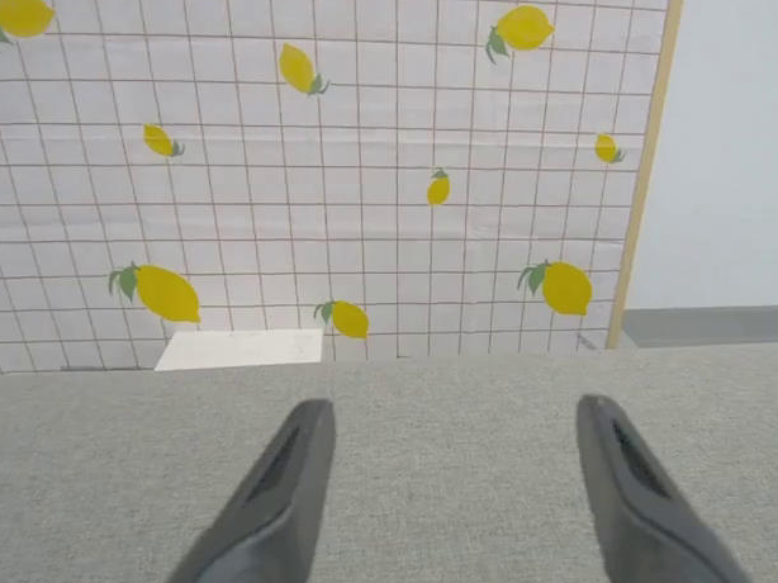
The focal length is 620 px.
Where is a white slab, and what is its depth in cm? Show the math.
Pixel: (198, 347)
Endpoints: (164, 351), (322, 343)
Size in pixels = √((322 - 164)² + (351 - 343)²) = 158 px
Real size ≈ 21.9 cm
Depth = focal length × real size / size in pixels = 620 × 21.9 / 158 = 85.9 cm
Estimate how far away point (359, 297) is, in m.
0.904
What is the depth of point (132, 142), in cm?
75.7
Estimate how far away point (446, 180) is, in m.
0.831
